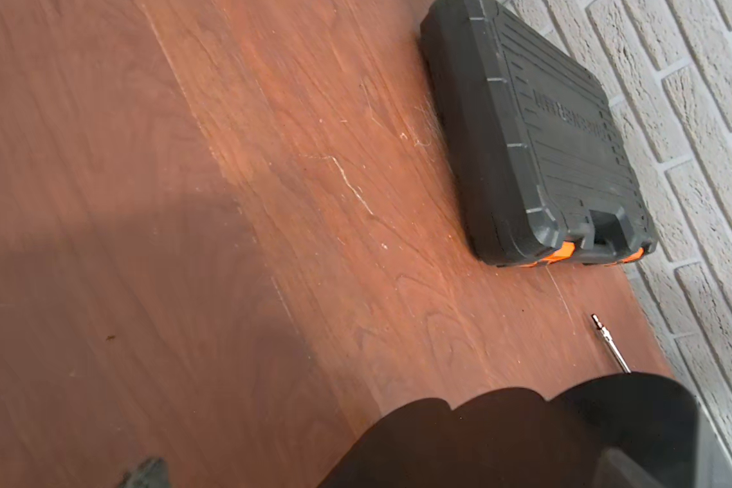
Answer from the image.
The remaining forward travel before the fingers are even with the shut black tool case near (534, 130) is 35.2 centimetres.
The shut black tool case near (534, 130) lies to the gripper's right.
